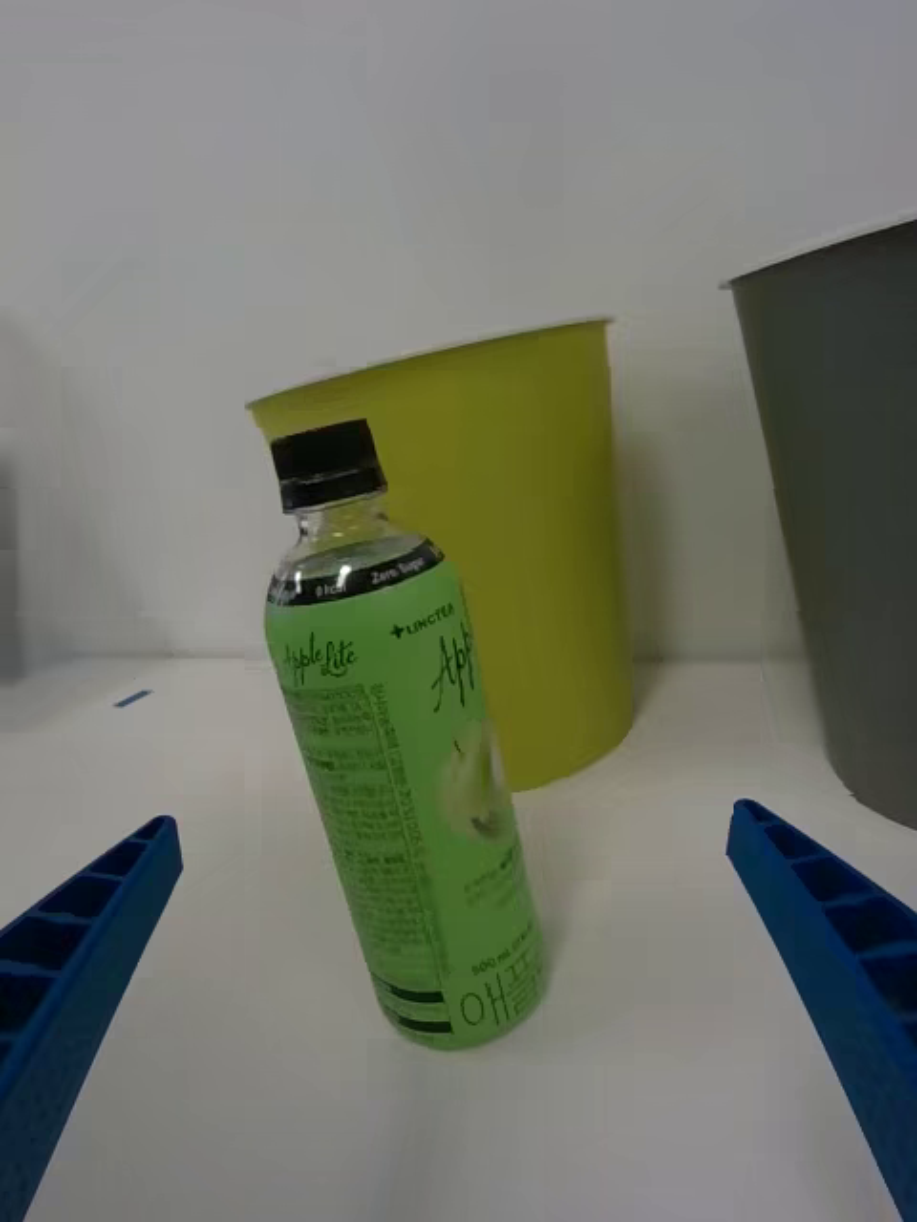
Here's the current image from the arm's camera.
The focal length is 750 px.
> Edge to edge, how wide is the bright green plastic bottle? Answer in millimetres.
59 millimeters
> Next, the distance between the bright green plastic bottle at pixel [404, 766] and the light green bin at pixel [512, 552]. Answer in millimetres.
164 millimeters
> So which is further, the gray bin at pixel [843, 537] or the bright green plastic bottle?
The gray bin
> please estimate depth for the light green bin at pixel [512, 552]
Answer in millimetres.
359 millimeters
